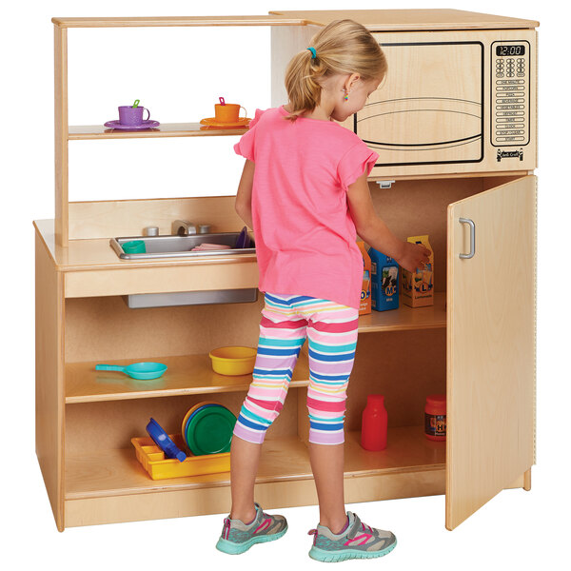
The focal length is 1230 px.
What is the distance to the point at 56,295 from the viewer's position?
12.7ft

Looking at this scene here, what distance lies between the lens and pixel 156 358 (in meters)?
4.34

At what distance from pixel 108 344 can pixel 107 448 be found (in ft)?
1.26

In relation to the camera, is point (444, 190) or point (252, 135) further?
point (444, 190)

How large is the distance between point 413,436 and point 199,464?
863 millimetres

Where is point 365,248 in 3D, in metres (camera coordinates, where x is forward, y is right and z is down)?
(4.37, 0.29, -0.13)

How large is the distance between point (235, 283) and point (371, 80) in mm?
818

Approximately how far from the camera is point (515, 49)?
4.02m

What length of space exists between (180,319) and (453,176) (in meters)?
1.08

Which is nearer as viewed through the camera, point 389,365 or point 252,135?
point 252,135

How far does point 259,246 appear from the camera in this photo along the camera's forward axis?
374 cm

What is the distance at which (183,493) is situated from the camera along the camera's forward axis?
13.3 feet

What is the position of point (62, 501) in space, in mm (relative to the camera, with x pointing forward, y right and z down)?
(3930, -715, 691)

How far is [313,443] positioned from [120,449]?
94 centimetres

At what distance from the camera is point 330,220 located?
3.60 m

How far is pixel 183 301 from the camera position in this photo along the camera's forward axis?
13.1 ft

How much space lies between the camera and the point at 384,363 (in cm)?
456

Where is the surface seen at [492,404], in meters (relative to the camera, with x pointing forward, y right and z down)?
(3.90, 0.66, 0.38)

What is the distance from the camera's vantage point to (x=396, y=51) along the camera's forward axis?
3908 mm

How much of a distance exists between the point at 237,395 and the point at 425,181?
1.04 meters
